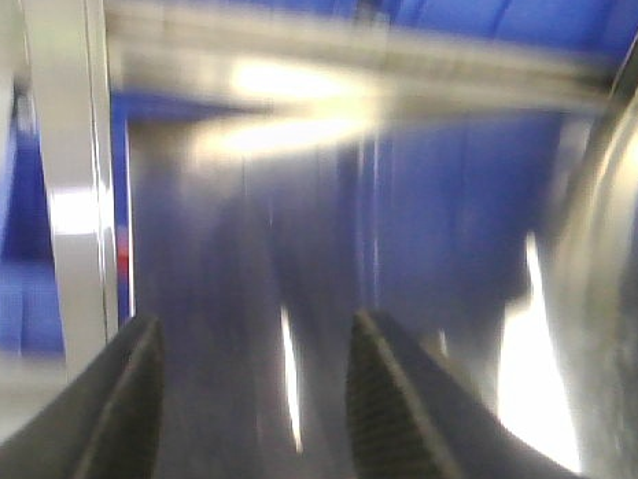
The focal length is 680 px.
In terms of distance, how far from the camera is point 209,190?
535 millimetres

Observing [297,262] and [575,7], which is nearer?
[297,262]

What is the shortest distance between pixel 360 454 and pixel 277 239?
15.45 inches

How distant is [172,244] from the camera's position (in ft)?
1.57

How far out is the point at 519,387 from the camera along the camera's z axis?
411 millimetres

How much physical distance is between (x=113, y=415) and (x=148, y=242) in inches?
16.10

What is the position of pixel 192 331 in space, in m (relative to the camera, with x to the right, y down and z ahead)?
(-0.079, 0.057, 0.423)

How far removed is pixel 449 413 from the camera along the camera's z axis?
0.09 meters

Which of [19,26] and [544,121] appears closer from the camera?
[19,26]

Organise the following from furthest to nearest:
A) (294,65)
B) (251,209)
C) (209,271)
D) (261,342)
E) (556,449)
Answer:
(294,65) > (251,209) > (209,271) > (261,342) > (556,449)

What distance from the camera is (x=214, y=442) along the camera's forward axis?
1.238ft

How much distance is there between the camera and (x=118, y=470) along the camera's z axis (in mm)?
81

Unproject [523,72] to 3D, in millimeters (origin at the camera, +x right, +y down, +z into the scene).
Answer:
(209, -173, 710)

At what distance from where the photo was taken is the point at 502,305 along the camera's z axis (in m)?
0.47

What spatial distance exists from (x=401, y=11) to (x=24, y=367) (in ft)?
2.23

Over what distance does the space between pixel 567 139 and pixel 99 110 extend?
0.44 m

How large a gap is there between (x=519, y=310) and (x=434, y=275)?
0.06m

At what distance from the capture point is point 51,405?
0.08m

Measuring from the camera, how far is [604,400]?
1.368 ft

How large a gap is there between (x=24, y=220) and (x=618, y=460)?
86.1 centimetres

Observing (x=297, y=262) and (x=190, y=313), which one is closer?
(x=190, y=313)

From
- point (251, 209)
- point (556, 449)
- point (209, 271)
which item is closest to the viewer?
point (556, 449)

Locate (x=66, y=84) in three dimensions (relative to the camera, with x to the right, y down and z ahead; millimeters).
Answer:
(-216, -132, 558)
